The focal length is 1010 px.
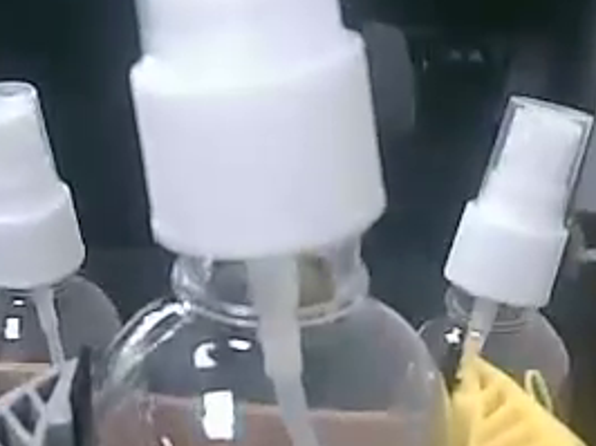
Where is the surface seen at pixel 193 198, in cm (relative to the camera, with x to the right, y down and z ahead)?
(-1.1, -0.2, 10.2)

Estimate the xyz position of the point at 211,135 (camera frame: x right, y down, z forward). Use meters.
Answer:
(-0.008, -0.009, 0.099)

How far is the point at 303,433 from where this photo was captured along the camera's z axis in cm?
10.7

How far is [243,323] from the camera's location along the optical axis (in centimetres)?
10.7

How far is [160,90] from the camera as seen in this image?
10.1cm

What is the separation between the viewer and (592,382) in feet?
1.467

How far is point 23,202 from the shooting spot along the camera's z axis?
233 millimetres

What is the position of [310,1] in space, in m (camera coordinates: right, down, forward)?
(0.001, -0.021, 0.098)

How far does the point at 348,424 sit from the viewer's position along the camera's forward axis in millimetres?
109

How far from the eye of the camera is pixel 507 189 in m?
0.231

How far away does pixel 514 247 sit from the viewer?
0.233 metres

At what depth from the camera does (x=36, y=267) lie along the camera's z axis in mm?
238

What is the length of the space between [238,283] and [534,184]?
0.443 feet
